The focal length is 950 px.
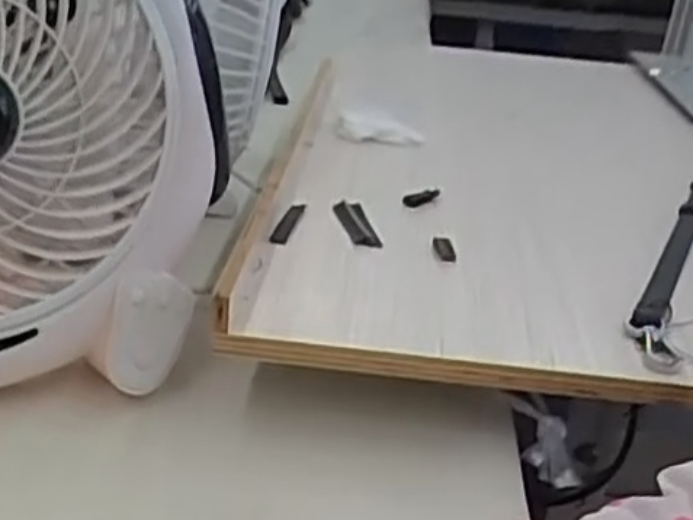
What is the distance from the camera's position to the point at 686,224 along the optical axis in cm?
61.6

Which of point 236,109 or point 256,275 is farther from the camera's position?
point 236,109

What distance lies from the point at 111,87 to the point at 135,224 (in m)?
0.11

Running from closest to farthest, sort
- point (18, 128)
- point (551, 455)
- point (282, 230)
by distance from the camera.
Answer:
point (18, 128)
point (551, 455)
point (282, 230)

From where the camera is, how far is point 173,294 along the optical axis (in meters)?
0.45

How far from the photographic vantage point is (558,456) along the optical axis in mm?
460

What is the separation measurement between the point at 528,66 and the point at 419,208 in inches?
28.37

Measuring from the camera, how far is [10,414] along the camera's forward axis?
1.370 ft

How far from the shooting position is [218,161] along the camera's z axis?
1.510ft

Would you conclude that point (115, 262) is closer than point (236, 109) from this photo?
Yes

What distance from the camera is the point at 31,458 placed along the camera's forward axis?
1.288 ft

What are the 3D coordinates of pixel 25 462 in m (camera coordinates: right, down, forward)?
(-0.134, 0.084, 0.389)

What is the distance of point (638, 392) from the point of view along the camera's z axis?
415 mm

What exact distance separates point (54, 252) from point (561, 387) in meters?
0.23

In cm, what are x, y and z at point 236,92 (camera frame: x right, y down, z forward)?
(-6.9, -10.4, 58.9)

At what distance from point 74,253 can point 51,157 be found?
45 mm

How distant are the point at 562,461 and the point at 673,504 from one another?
158 millimetres

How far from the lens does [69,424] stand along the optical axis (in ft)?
1.39

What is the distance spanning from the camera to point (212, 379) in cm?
47.4

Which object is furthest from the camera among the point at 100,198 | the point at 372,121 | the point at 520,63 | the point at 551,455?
the point at 520,63

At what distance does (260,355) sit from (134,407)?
7.3 cm

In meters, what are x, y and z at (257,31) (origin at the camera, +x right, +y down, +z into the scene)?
(-0.056, -0.144, 0.601)

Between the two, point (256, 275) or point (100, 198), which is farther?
point (256, 275)
